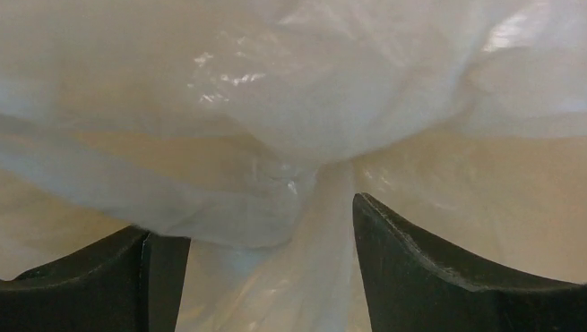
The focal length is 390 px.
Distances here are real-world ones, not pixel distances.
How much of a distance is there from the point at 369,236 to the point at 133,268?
2.84 inches

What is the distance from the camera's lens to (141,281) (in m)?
0.093

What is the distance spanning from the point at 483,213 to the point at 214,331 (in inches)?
4.65

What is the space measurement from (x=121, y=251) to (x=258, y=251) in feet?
0.232

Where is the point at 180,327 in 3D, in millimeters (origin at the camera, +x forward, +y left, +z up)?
(145, 43, -61)

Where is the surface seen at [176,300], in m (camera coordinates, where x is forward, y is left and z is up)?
(0.123, 0.038, -0.043)

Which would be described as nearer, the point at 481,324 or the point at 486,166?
the point at 481,324

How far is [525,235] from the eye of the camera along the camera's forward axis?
165mm

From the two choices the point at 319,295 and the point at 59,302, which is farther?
the point at 319,295

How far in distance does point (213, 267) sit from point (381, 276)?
0.224ft

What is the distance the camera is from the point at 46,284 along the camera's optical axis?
6.2 cm

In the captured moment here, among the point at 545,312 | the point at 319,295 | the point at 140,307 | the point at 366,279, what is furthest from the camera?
the point at 319,295

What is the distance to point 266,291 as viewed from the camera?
151 mm

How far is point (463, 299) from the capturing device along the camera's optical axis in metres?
0.064

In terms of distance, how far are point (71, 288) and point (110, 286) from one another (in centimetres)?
1.4

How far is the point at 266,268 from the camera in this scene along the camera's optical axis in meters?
0.151

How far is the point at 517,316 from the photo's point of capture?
51 millimetres

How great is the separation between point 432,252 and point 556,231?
112 millimetres

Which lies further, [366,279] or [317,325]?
[317,325]

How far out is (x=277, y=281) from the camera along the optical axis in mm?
151

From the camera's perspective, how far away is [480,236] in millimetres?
162

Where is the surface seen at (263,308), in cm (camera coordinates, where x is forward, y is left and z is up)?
(15.0, 1.2, -5.5)

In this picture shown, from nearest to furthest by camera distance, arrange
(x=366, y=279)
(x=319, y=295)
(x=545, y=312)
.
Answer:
(x=545, y=312) < (x=366, y=279) < (x=319, y=295)
